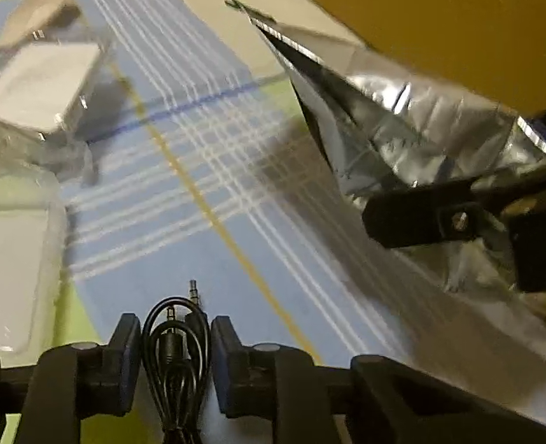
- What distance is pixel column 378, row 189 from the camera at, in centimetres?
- Somewhere near 15.3 centimetres.
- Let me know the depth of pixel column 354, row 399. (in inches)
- About 3.8 inches.
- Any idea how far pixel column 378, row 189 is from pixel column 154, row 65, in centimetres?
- My estimate is 17.8 centimetres.
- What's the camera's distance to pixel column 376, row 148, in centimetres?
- Close to 14.5 centimetres.
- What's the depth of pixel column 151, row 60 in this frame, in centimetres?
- Around 27.3 centimetres.
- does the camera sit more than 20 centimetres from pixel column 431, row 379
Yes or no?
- no
